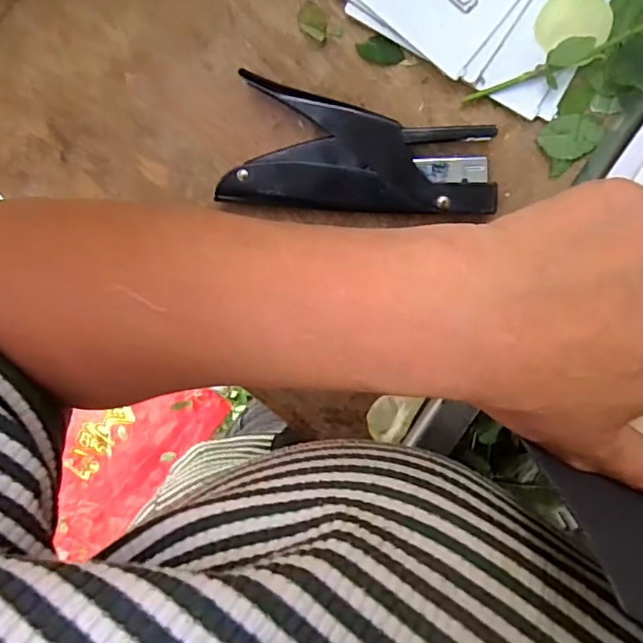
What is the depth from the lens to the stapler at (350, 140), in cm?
31.3
